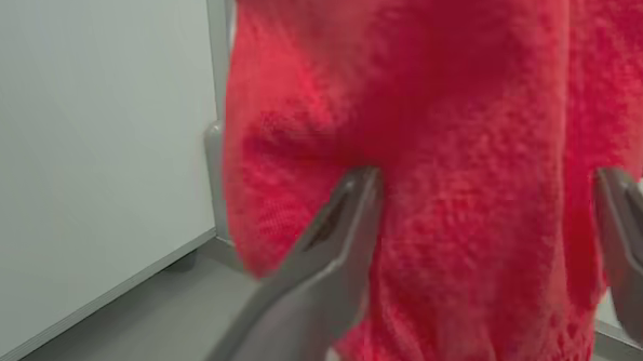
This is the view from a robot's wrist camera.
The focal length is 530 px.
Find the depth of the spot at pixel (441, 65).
9.9 cm
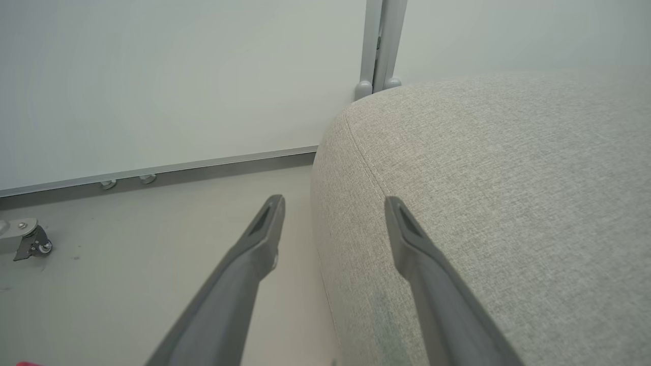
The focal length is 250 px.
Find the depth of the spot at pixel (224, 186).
64.3 cm
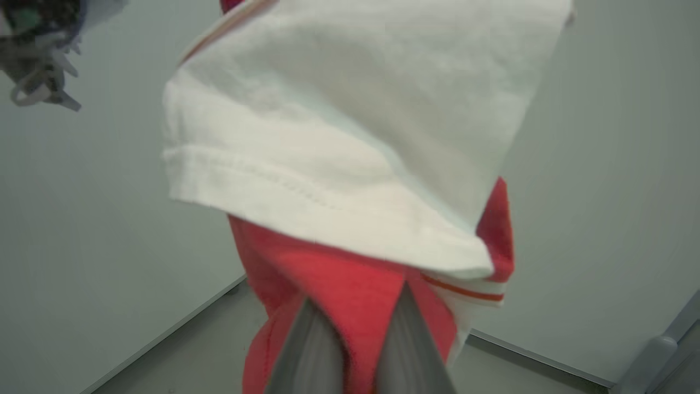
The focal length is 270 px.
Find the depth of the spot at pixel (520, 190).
49.2 cm
